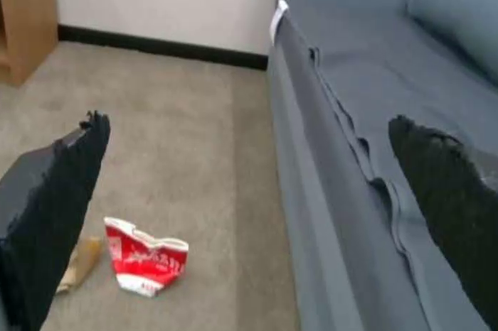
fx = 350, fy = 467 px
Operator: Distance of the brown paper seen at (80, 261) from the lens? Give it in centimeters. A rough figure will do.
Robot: 66 cm
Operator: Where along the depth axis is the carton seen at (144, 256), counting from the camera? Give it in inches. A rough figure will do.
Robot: 26 in
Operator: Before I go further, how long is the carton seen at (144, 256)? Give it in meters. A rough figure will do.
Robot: 0.15 m
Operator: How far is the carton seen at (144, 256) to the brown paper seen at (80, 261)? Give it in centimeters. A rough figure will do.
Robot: 12 cm
